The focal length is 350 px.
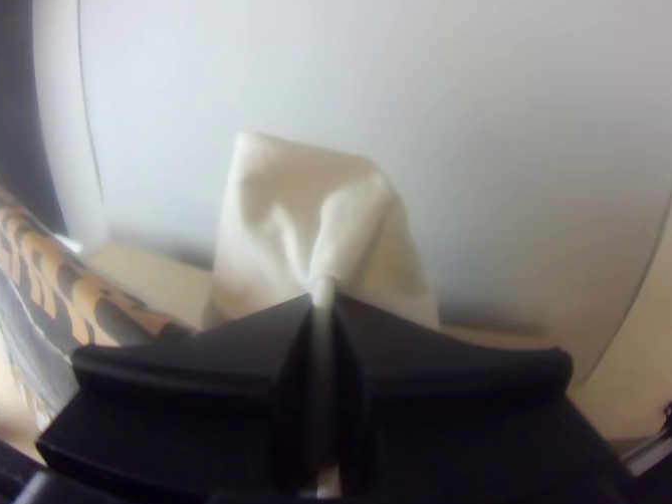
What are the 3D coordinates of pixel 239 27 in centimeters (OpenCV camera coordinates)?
(-22.5, -51.8, 65.8)

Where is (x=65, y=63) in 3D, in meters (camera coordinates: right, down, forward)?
(-1.108, -0.728, 0.920)

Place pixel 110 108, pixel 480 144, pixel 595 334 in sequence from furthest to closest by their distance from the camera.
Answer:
pixel 110 108, pixel 595 334, pixel 480 144

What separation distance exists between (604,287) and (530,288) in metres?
0.21

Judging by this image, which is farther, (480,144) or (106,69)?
(106,69)

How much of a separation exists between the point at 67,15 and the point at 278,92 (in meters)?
1.09

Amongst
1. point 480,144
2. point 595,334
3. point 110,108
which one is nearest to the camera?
point 480,144

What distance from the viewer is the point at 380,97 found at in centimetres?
65.1

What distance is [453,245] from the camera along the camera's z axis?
760mm

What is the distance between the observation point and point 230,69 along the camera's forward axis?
72.2 cm

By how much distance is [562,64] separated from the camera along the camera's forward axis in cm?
48.5

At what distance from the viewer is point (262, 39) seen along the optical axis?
0.66 meters

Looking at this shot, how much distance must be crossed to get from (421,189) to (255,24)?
533mm

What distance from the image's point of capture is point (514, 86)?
54.5cm

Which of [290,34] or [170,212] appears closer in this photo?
[290,34]

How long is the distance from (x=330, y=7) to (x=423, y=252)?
0.59 m

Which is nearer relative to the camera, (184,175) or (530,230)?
(530,230)

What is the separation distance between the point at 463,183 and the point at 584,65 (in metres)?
0.37

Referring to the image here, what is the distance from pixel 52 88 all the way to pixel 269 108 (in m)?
1.20

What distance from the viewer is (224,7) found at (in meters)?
0.64

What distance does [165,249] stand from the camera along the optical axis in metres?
1.15

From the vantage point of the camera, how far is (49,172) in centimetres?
136.8

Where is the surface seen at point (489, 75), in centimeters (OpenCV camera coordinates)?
(30.0, -32.9, 55.2)
